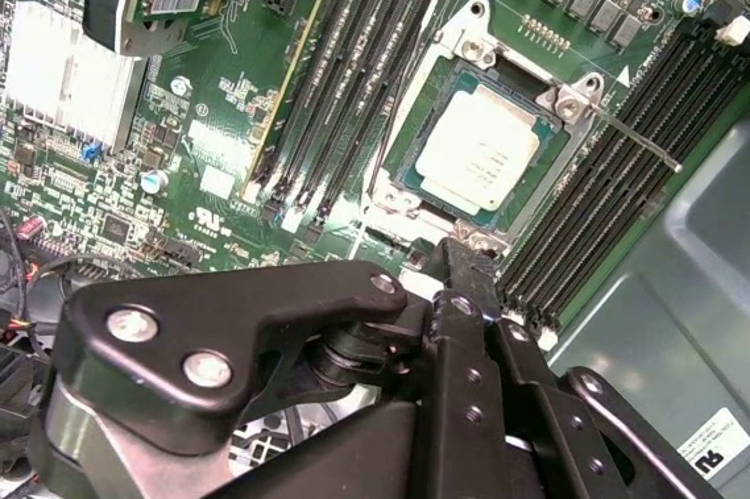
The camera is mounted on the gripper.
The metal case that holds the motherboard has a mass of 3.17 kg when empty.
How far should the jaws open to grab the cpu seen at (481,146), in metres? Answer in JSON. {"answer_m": 0.043}
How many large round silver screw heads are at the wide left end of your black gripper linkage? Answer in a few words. Two
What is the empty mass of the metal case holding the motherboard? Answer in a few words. 3.17 kg
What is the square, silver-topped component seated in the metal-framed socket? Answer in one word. Processor
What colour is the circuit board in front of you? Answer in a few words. Green
